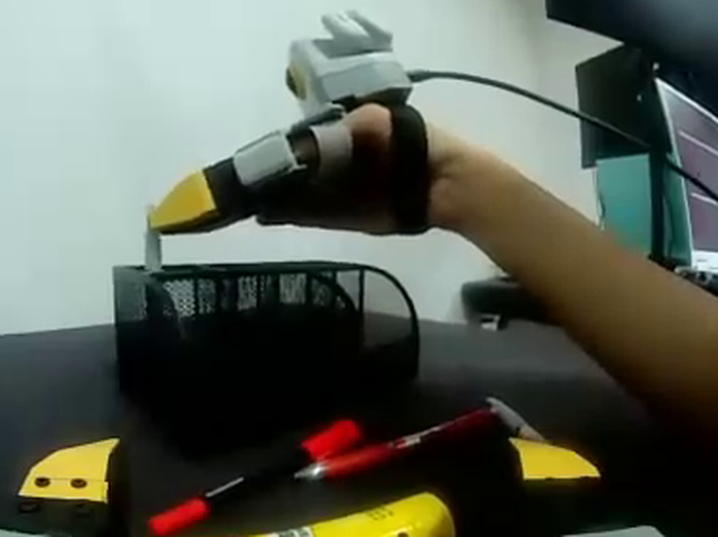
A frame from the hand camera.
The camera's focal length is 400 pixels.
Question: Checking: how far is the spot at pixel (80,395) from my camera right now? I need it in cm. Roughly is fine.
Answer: 24 centimeters

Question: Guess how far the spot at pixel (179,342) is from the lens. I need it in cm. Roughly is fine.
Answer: 21 centimeters

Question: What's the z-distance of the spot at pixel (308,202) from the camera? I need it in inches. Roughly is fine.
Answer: 10 inches

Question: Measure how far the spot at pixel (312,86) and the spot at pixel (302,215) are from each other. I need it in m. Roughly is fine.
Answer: 0.08 meters

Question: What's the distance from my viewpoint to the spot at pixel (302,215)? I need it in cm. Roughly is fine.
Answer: 26 centimeters

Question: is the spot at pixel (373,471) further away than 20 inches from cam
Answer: No

